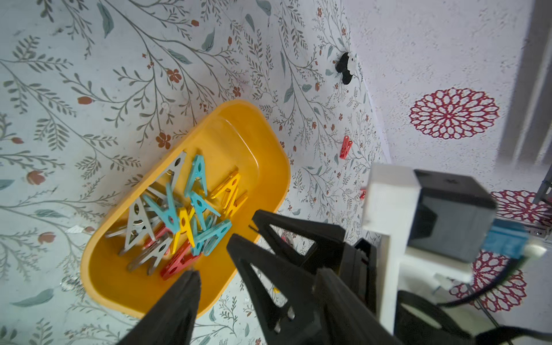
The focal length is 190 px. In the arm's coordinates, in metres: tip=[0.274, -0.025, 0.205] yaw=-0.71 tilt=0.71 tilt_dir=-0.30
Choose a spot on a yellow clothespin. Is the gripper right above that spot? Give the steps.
Yellow clothespin: pixel (228, 186)
Going straight down, the gripper lands at: (169, 189)
Gap right in the picture ≈ 0.084 m
Gap up in the picture ≈ -0.011 m
Picture right, in the arm's axes = (cos(yaw), sin(yaw)) = (cos(-0.71), sin(-0.71)) = (0.758, -0.652)
Picture up, in the arm's axes = (-sin(yaw), cos(yaw)) = (0.652, 0.758)
Move = gap right × picture right + gap up × picture up = 0.084 × (0.758, -0.652) + (-0.011) × (0.652, 0.758) = (0.057, -0.063) m
New position = tip + move = (0.274, -0.025) + (0.057, -0.063) = (0.331, -0.088) m
Distance to move = √(0.057² + (-0.063)²) = 0.085 m
Lined up (within 0.02 m)? 0.085 ≥ 0.02, so no
